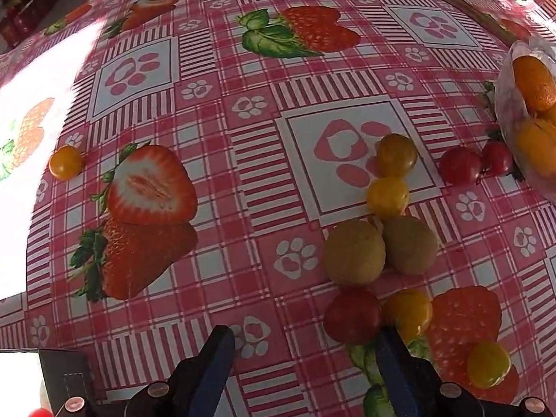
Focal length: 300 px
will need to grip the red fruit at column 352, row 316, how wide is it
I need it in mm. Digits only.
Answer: 23
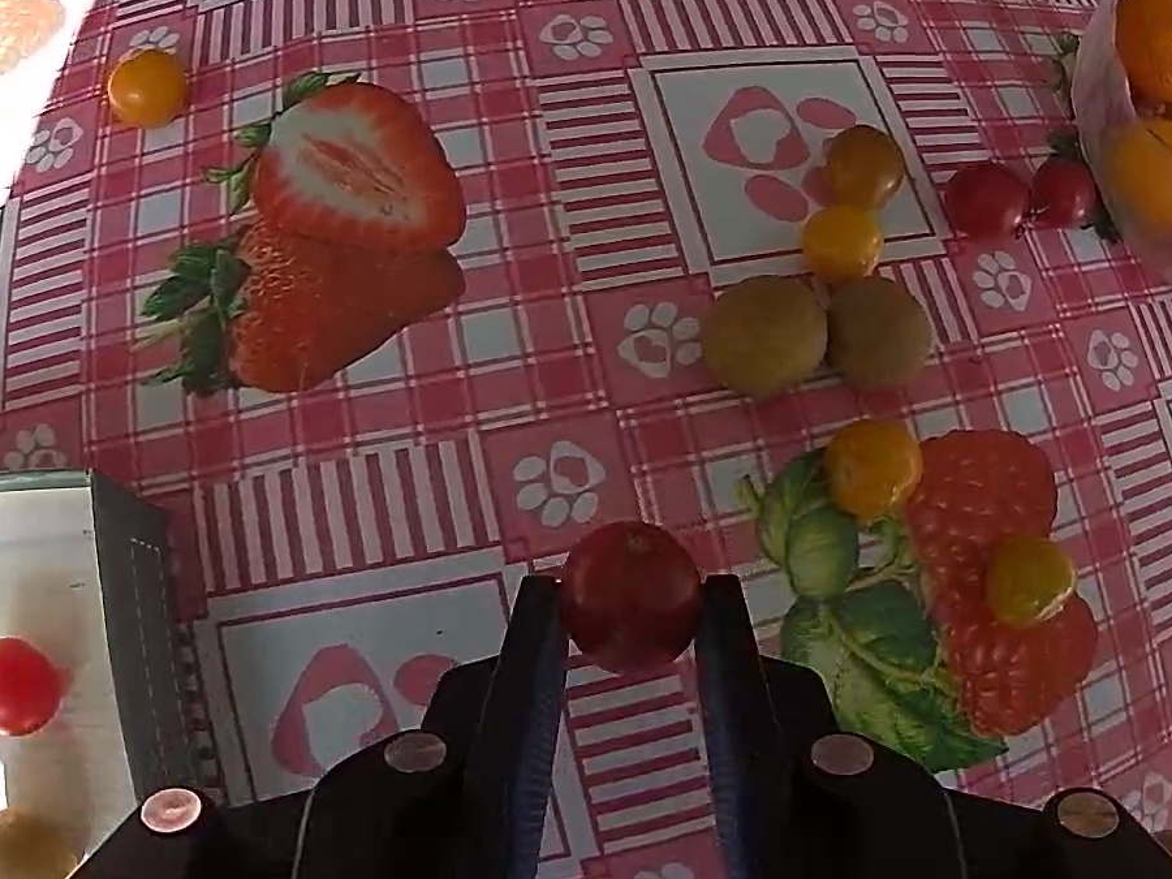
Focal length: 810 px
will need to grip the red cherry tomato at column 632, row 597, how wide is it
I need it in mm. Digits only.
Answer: 20
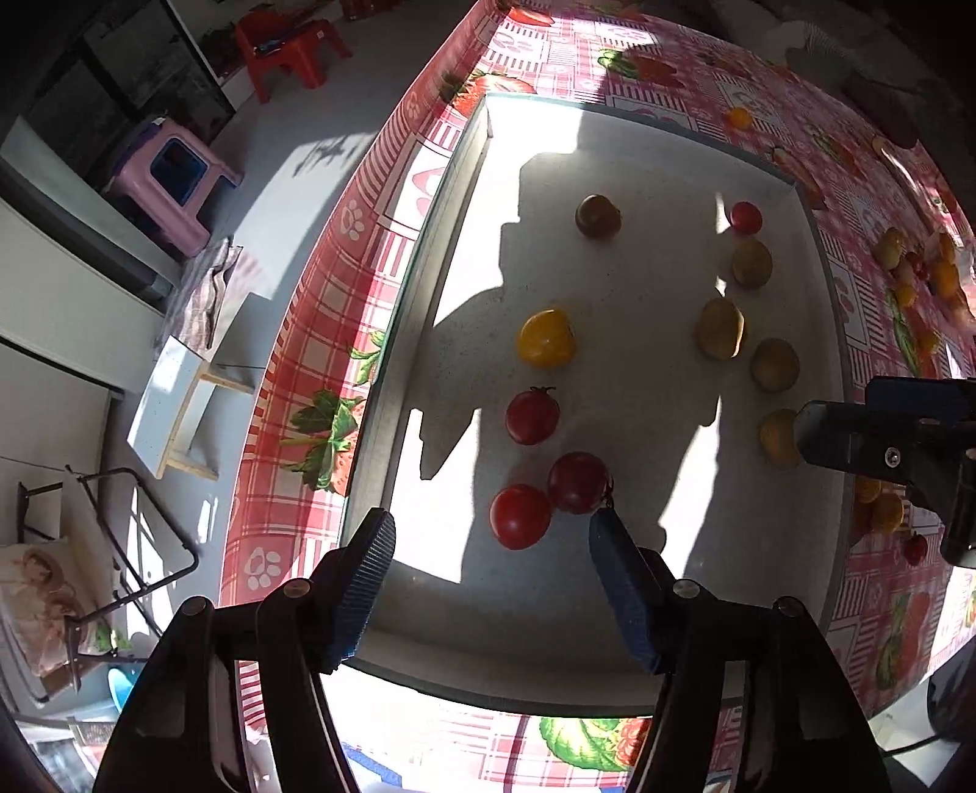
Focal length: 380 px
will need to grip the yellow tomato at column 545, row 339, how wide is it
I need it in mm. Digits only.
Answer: 23
